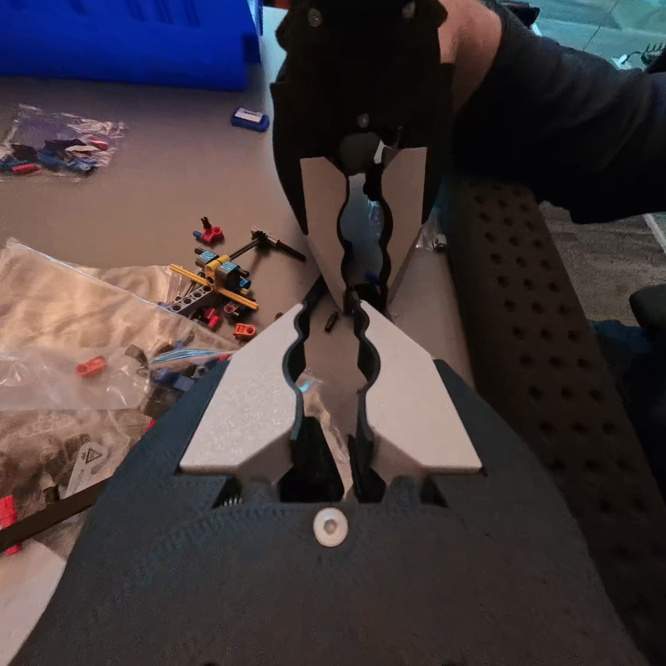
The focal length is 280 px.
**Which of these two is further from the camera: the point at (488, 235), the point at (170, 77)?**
point at (170, 77)

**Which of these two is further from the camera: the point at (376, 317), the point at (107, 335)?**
point at (107, 335)

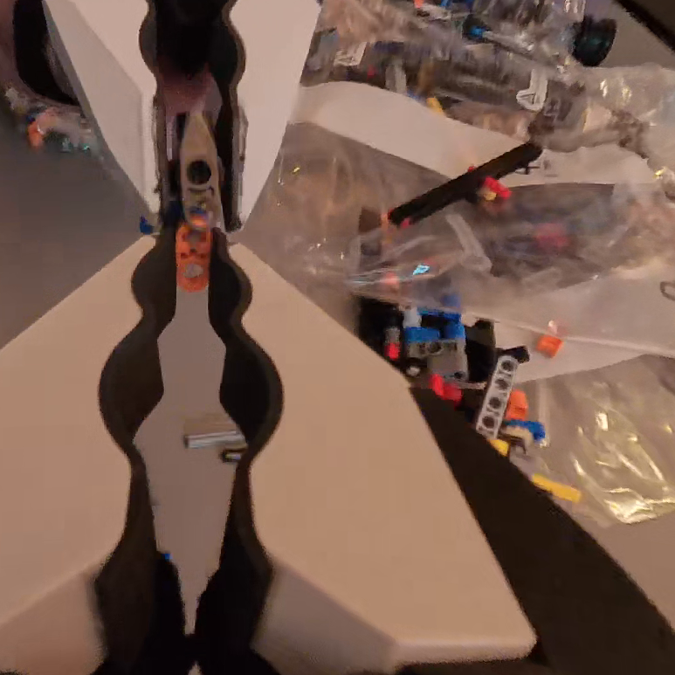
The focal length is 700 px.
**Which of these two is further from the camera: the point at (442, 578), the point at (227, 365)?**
point at (227, 365)

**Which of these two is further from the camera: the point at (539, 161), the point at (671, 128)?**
point at (671, 128)

